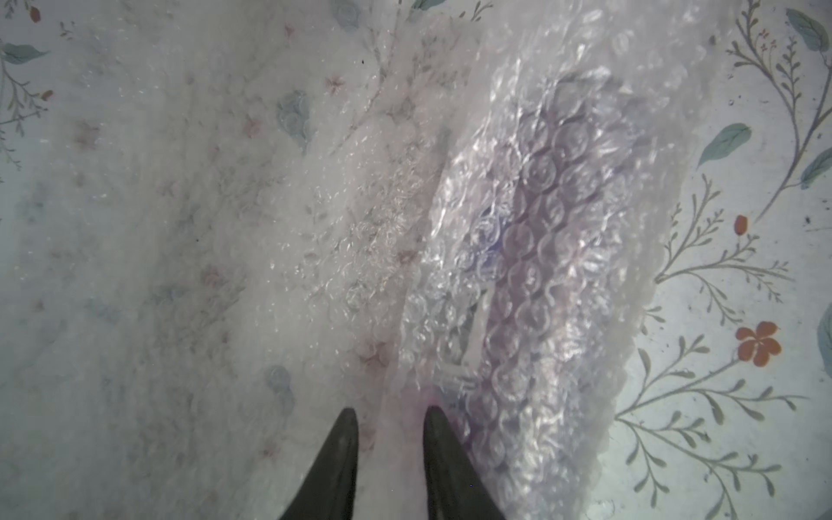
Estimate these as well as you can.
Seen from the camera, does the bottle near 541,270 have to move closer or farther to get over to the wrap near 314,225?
farther

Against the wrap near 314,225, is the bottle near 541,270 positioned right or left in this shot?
right

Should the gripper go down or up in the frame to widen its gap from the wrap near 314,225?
down

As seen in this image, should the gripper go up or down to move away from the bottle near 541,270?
down

